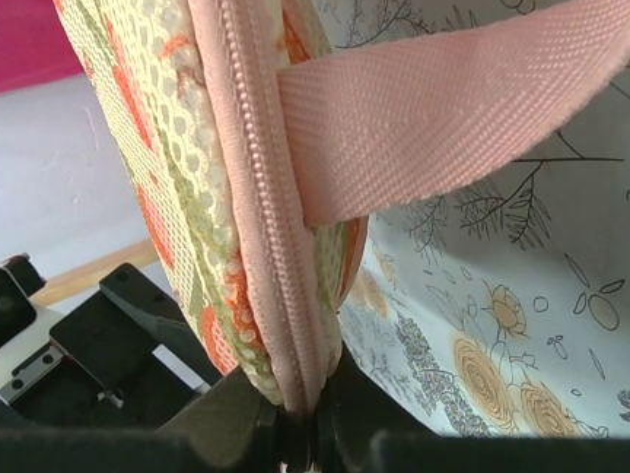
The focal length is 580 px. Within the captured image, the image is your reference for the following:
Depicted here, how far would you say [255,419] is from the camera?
0.083m

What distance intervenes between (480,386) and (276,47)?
0.193 meters

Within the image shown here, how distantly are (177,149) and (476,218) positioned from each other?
0.406 feet

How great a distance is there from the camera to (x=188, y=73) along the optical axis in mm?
66

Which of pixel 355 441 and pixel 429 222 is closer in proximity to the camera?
pixel 355 441

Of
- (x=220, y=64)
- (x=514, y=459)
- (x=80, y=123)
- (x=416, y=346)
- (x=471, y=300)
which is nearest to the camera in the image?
(x=514, y=459)

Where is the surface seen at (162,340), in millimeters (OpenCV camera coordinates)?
(-84, 58, 315)

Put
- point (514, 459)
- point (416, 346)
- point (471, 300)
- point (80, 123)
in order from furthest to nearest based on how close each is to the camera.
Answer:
1. point (80, 123)
2. point (416, 346)
3. point (471, 300)
4. point (514, 459)

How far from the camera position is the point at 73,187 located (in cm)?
78.2

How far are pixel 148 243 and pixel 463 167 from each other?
63.9 centimetres

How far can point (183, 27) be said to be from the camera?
2.57 inches

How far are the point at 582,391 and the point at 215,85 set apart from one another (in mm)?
140

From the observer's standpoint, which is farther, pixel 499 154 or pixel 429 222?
pixel 429 222

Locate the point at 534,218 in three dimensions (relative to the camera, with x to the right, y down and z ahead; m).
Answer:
(0.056, -0.005, 0.147)

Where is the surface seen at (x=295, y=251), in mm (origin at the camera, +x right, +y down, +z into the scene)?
(-2, 2, 72)

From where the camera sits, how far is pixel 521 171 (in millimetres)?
144

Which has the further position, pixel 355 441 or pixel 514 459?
pixel 355 441

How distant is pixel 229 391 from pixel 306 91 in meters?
0.052

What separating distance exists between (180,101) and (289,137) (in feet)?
0.045

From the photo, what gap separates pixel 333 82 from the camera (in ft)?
0.231

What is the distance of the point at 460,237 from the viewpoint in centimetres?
19.2

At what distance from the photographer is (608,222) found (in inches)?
4.79

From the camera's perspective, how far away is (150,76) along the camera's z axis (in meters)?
0.071
